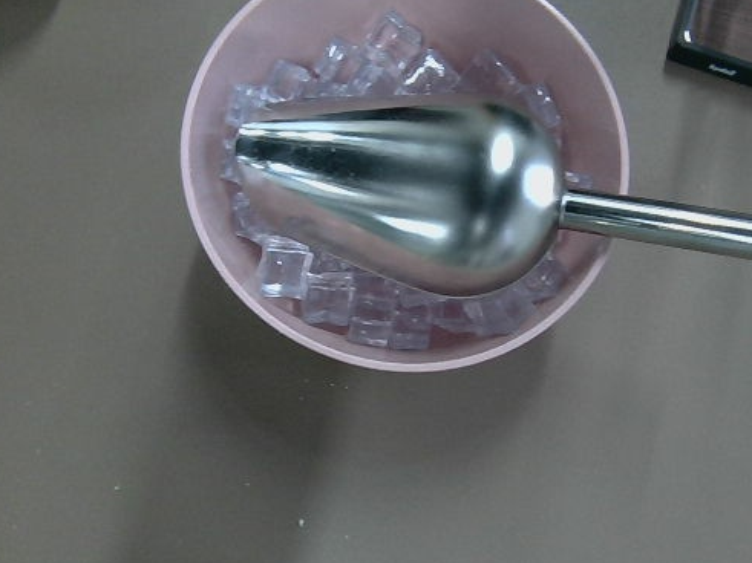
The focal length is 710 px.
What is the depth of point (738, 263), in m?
0.419
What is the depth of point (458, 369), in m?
0.394
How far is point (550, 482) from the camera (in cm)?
38.8
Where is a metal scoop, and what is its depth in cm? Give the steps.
Location: (440, 193)
Edges: (516, 110), (516, 279)
Size in pixels = 279 - 110 = 169 px
Actual size: about 7.3 cm
Depth = focal length * actual size / size in pixels = 710 * 7.3 / 169 = 30.7 cm
